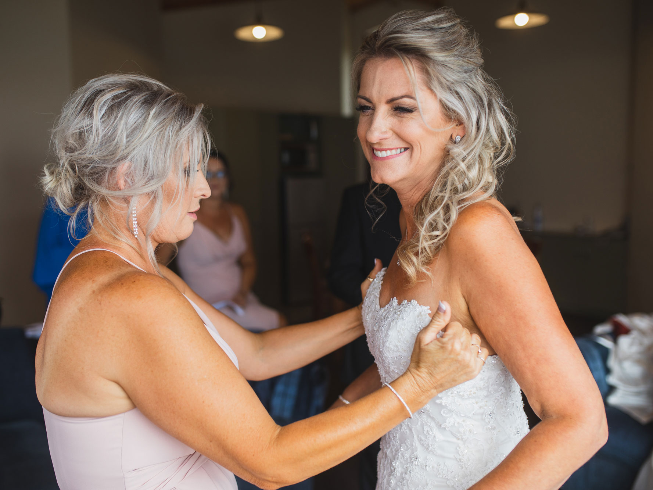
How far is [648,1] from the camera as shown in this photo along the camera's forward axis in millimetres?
5726

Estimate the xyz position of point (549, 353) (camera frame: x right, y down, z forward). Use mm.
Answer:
(445, 216, 1066)

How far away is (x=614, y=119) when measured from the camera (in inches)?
256

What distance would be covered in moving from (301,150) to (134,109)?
5.98 meters

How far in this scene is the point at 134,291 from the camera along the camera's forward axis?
1.04 metres

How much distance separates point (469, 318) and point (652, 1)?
19.9ft

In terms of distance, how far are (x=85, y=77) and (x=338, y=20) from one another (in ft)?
14.3

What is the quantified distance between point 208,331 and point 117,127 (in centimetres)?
49

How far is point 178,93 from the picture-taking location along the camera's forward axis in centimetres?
125

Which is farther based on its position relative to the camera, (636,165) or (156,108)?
(636,165)

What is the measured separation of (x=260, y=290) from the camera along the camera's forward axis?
6744 millimetres

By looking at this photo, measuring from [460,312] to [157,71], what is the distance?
5936 millimetres

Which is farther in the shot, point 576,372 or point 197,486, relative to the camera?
point 197,486

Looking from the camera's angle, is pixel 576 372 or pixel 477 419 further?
pixel 477 419

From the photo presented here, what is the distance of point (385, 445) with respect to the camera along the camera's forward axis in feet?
5.10

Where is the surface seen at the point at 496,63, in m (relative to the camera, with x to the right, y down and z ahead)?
(2.47, -2.64, 7.71)

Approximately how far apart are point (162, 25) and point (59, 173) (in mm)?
5880

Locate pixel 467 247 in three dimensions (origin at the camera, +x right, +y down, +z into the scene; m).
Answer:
(0.31, 0.01, 1.18)

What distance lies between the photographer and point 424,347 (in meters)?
1.15

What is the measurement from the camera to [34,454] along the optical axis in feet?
8.68

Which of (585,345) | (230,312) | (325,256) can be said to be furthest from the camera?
(325,256)

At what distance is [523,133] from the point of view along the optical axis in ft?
24.7

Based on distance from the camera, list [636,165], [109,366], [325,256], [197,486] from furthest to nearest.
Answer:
[325,256] → [636,165] → [197,486] → [109,366]
